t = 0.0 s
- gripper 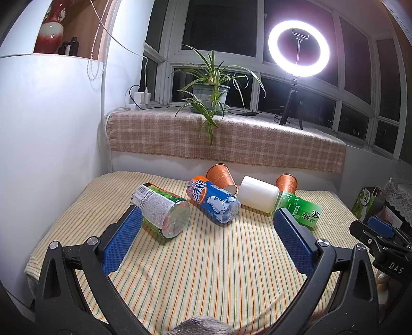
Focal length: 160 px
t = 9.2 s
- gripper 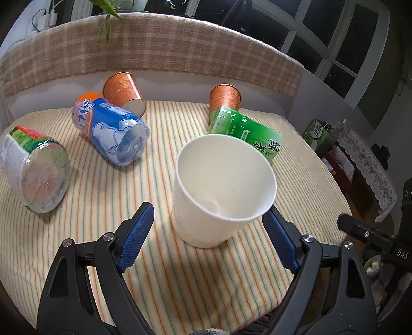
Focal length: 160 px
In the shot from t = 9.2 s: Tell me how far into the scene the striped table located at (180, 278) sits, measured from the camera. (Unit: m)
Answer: Roughly 0.12 metres from the viewpoint.
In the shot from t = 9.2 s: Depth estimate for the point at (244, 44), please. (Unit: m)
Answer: It's 0.30 metres away.
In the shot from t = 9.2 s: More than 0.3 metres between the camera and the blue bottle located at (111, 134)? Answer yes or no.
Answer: No
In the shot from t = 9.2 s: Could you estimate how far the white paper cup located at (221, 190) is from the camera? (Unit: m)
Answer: The camera is 0.16 metres from the white paper cup located at (221, 190).
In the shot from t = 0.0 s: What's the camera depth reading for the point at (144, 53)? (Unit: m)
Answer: Close to 0.71 metres.
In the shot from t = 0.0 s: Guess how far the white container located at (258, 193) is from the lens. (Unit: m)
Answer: 0.36 metres or so.
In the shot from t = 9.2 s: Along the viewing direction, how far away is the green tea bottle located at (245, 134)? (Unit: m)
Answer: I'd say 0.23 metres.
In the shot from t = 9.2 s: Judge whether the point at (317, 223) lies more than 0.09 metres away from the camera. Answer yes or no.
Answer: Yes
